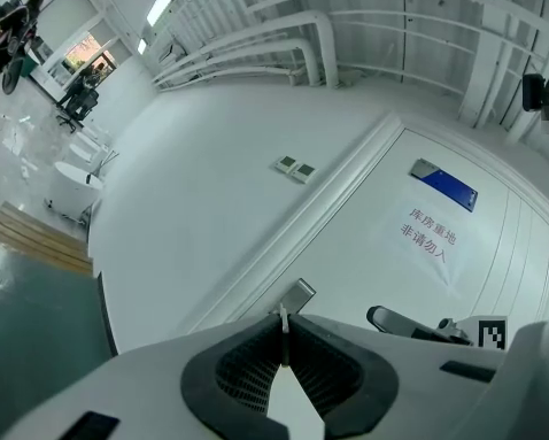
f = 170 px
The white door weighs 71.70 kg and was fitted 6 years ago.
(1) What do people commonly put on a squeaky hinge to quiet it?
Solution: Oil or another lubricant
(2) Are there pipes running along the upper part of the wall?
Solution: Yes, there are
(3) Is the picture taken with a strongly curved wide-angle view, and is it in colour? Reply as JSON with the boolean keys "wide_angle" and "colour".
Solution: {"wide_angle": true, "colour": true}
(4) Roughly how much farther back than the small plate @ (302, 294) is point (237, 262)? (in mm) Roughly is fine.
Solution: 135
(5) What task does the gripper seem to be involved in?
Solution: It seems to be approaching a white door, probably to open or close it.
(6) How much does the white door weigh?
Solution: The white door weighs 71.70 kg.
